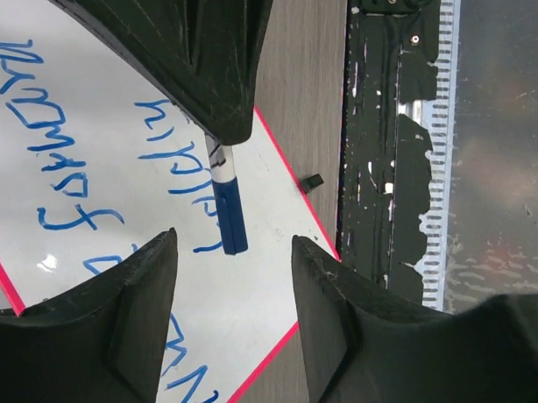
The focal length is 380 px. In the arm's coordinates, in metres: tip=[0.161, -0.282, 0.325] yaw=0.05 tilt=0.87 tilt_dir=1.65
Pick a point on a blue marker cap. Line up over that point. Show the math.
Blue marker cap: at (230, 214)
Spot straight below the gripper: (235, 235)
Gap right in the image ≈ -0.003 m
Gap up in the image ≈ 0.009 m
Image right, in the arm's axes = (cos(yaw), sin(yaw)) = (cos(0.05), sin(0.05)) = (0.999, 0.050)
Image up, in the arm's axes = (-sin(yaw), cos(yaw)) = (-0.050, 0.999)
Move = gap right × image right + gap up × image up = -0.003 × (0.999, 0.050) + 0.009 × (-0.050, 0.999) = (-0.003, 0.009) m
New position = tip + move = (0.161, -0.282) + (-0.003, 0.009) = (0.158, -0.273) m
Distance to move = √((-0.003)² + 0.009²) = 0.009 m
Already lined up (within 0.02 m)? 0.009 < 0.02, so yes
